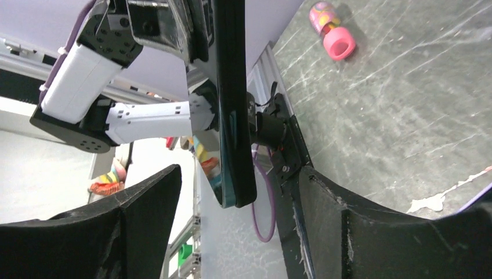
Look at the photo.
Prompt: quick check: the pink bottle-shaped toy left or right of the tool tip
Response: right

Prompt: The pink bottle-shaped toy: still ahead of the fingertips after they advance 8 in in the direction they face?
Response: yes

